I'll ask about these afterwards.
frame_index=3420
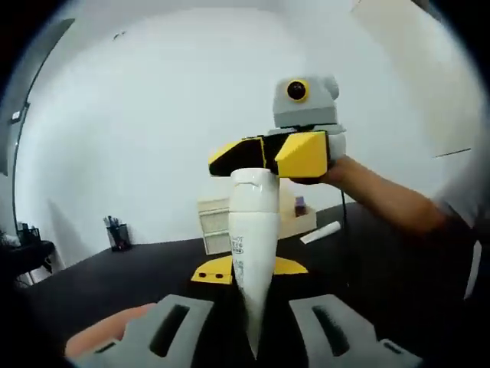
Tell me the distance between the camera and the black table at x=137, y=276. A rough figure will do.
260 mm

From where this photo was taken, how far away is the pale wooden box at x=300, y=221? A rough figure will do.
465 mm

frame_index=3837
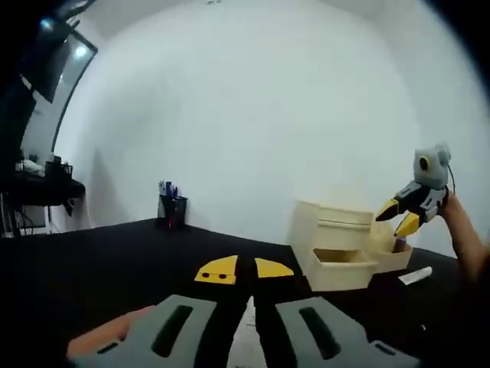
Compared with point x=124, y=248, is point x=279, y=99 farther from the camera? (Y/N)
Y

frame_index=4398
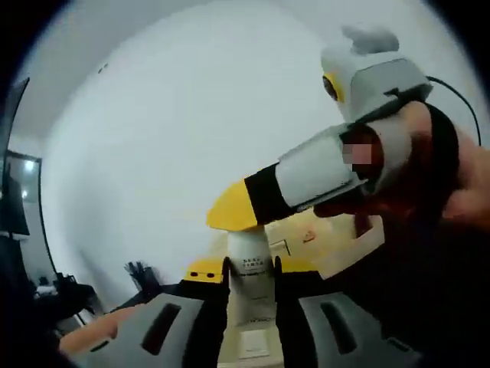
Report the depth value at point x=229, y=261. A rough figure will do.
106 mm

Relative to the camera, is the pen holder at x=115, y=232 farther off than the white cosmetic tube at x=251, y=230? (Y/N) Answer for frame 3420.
Y

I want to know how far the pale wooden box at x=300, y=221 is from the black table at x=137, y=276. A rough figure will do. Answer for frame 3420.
467 mm

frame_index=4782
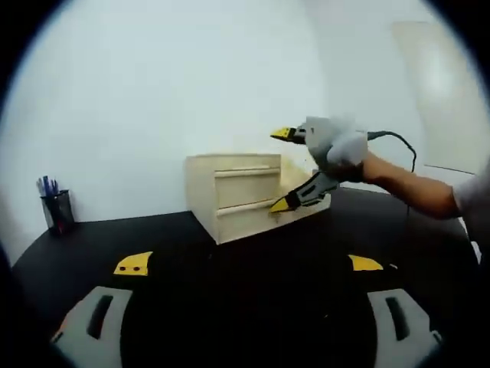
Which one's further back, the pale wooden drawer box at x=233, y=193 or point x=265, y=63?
Point x=265, y=63

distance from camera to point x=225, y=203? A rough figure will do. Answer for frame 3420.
429 mm

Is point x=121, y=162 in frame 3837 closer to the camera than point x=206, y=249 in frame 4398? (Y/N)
N

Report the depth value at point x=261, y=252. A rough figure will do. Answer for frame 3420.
74 mm

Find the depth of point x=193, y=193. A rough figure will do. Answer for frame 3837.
534 mm

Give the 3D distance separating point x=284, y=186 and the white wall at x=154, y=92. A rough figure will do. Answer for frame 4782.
441 mm

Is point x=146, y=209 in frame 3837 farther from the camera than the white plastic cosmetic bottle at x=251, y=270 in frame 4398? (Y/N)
Y

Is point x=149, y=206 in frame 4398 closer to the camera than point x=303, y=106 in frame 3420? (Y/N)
N

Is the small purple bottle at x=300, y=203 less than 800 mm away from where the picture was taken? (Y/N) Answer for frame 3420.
Y

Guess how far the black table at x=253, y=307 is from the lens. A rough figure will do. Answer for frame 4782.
125 mm

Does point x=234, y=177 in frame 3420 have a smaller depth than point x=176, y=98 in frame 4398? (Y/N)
Y

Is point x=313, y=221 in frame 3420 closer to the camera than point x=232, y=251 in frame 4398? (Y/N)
N

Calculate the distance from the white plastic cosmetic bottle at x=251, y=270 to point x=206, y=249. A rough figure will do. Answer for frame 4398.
444 mm

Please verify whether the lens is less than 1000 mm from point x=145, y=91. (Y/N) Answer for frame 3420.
Y

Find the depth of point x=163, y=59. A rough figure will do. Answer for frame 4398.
561 mm

